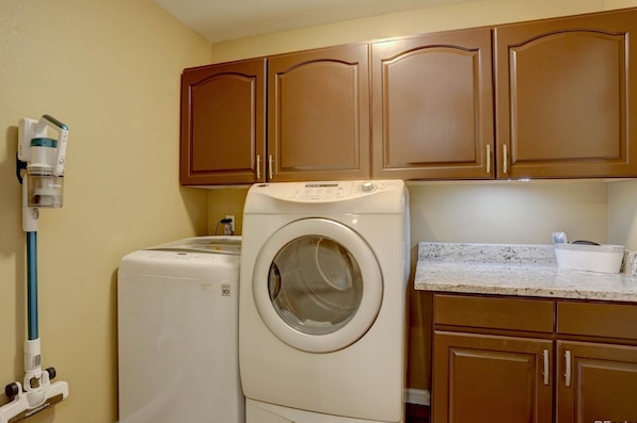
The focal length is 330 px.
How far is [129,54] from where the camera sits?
5.77 feet

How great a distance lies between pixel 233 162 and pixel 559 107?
1.71 metres

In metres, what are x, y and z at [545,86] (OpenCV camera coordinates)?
(1.06, -0.58, 1.54)

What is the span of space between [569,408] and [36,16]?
257 centimetres

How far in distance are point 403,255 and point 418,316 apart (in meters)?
0.86

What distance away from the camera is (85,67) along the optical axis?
153 centimetres

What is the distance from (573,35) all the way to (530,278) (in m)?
1.13

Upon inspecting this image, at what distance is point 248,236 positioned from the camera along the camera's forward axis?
1536 mm

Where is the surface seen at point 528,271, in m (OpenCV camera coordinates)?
(1.05, 0.30, 1.65)

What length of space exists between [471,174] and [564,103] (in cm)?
51

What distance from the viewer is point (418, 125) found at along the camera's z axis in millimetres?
1696

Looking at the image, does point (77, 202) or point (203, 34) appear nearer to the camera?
point (77, 202)

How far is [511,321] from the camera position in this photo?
52.0 inches

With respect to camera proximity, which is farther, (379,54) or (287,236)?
(379,54)

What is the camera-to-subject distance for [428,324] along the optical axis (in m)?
2.04

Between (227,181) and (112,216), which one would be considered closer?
(112,216)

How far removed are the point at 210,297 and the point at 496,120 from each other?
159 cm

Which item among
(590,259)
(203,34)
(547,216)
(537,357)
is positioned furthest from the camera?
(203,34)

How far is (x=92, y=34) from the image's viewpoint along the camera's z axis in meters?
1.56

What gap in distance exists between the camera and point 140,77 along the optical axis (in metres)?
1.83

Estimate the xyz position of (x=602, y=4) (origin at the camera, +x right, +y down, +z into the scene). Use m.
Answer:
(1.53, -1.12, 1.77)

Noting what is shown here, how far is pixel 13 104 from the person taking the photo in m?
1.26

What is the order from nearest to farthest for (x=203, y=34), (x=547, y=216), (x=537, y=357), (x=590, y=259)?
(x=537, y=357) → (x=590, y=259) → (x=547, y=216) → (x=203, y=34)
